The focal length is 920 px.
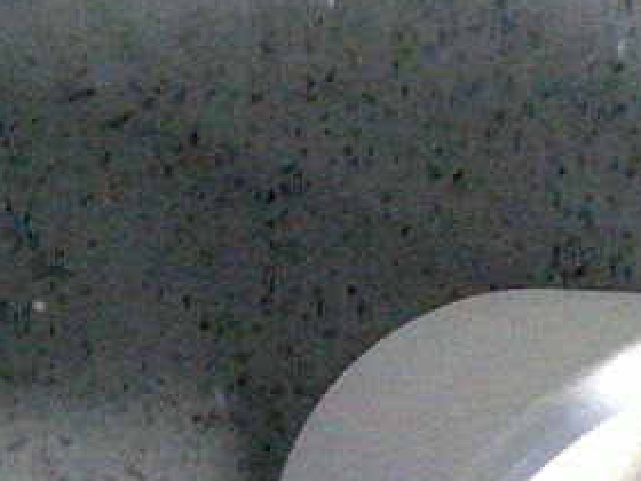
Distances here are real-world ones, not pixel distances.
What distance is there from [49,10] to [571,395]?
0.12 metres

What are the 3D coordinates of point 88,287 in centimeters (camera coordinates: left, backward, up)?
(4.1, -15.8, -0.8)

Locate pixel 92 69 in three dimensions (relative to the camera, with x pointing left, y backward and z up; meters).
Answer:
(0.040, -0.161, 0.029)

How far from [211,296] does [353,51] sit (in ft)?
0.16

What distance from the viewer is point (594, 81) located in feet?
0.56

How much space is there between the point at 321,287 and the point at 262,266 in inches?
0.43

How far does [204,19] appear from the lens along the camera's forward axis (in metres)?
0.16

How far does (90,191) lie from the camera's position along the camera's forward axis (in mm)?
159

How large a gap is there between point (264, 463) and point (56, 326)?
0.04m

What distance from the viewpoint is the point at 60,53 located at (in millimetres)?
161

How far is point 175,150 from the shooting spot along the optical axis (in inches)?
6.35

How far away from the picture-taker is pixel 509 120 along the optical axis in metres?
0.17

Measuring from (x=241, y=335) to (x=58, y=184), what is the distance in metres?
0.04

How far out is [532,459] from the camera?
6.9 centimetres

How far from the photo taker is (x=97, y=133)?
6.31 inches

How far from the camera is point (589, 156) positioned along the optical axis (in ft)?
0.55

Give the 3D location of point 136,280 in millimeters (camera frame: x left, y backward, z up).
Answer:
(32, -158, -7)
